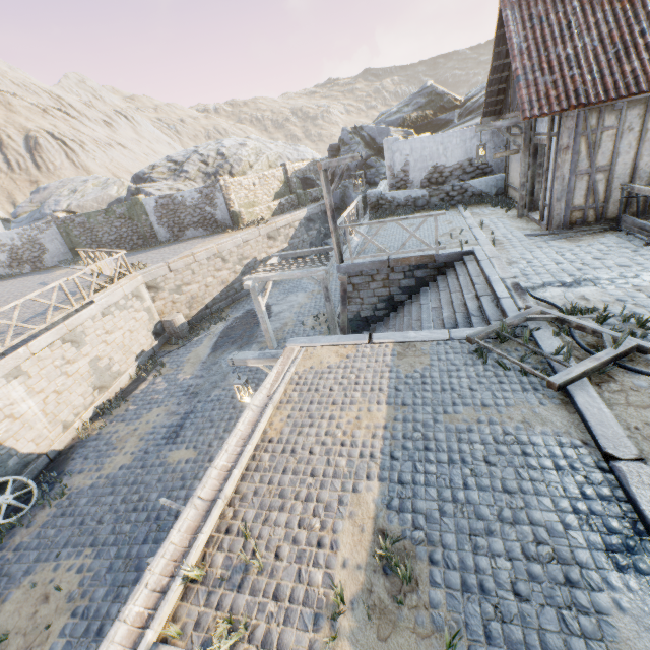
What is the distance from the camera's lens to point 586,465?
126 inches

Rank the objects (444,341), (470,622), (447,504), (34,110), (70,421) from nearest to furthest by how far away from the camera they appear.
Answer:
1. (470,622)
2. (447,504)
3. (444,341)
4. (70,421)
5. (34,110)

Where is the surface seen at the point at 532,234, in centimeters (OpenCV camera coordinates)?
(577, -253, 903)

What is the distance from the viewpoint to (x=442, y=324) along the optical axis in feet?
25.4

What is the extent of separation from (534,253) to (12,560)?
14.0m

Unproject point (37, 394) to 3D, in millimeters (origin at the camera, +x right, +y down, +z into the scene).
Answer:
(-8693, 2100, 9812)

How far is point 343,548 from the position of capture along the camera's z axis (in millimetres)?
2986

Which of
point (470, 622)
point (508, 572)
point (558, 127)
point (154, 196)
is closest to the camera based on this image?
point (470, 622)

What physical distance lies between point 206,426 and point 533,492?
29.2ft

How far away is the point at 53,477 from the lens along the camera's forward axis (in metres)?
9.23

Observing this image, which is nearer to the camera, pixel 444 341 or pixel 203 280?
pixel 444 341

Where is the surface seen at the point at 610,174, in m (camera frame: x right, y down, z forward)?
(7.11, -3.75, 8.09)

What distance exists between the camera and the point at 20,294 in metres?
17.0

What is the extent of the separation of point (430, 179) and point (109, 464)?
16.3 metres

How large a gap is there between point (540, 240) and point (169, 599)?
1031cm

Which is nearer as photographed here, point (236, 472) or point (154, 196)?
point (236, 472)

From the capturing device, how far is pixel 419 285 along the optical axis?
1016 centimetres

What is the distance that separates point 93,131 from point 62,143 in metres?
13.2

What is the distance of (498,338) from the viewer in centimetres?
532

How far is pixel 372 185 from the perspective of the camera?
22391mm

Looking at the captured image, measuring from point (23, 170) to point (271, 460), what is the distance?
57457 millimetres

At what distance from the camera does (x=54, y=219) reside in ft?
74.4
